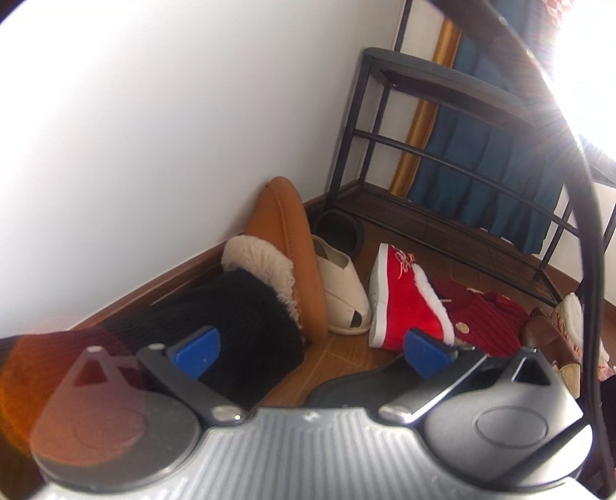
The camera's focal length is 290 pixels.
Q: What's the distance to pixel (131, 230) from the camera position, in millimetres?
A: 249 mm
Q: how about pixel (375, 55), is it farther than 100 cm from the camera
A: No
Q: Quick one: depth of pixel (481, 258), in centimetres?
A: 75.0 cm
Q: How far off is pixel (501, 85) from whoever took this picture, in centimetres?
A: 64.6 cm
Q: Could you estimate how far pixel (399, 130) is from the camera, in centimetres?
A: 91.2 cm
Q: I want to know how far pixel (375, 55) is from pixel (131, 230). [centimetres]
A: 64.8 cm
